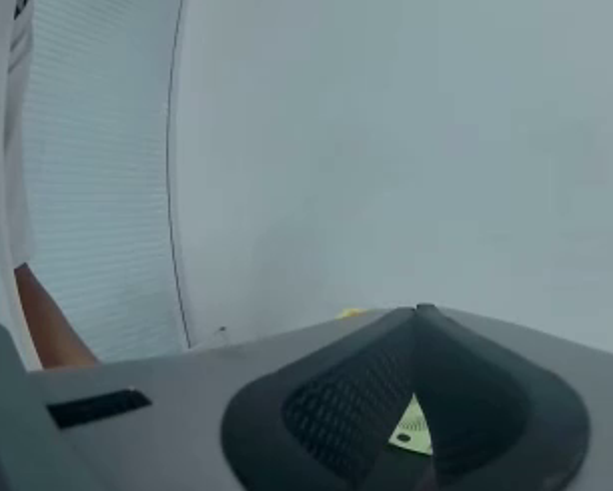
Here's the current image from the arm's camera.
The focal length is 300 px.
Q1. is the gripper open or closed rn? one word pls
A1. Closed

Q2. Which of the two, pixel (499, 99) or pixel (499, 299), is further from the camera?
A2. Pixel (499, 299).

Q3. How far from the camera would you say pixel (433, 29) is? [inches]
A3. 26.7 inches.

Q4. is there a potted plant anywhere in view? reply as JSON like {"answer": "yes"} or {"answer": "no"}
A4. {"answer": "no"}

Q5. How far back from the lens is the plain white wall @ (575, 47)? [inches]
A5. 18.2 inches.

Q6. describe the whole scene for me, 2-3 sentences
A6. Two dark gripper fingers with a textured inner surface meet at their tips over a grey surface, with a pale green patterned piece visible in the gap between them. A plain pale wall fills most of the background, with a finely lined panel on the left. Part of a person's arm and white clothing shows at the left edge, and a bit of something yellow peeks up behind the grey surface.

